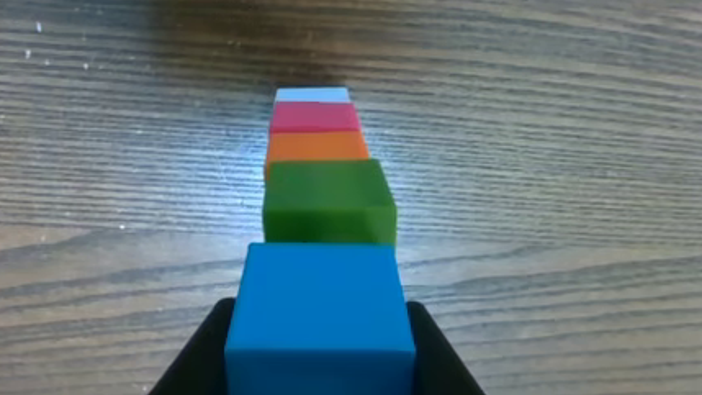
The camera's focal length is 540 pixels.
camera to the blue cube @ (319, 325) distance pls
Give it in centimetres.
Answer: 8.0 centimeters.
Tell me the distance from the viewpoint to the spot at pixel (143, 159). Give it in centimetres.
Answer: 20.2 centimeters.
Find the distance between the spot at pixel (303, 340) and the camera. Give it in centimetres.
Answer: 7.7 centimeters.
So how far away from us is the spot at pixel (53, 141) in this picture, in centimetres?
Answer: 19.6 centimeters.
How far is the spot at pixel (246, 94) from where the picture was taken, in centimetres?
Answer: 19.5 centimeters.
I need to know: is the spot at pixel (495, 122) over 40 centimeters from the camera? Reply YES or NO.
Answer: NO.
